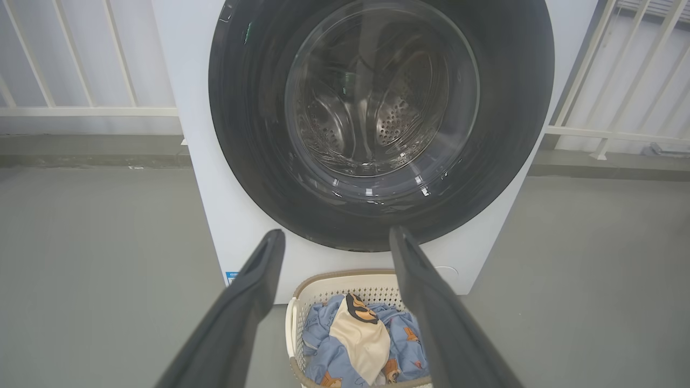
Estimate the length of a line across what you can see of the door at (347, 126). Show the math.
Actual size ≈ 46.8 cm
Edge pixels: (214, 126), (542, 126)
Size in the image = 542 − 214 = 328 px
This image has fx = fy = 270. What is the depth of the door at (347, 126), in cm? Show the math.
Distance from the camera = focal length × actual size / size in the image = 270 × 46.8 / 328 = 38.5 cm
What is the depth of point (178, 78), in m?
0.355
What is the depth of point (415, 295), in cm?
8.3
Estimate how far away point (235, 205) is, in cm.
46.8
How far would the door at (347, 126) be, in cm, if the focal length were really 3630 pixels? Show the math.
Distance from the camera = focal length × actual size / size in the image = 3630 × 46.8 / 328 = 517.9 cm
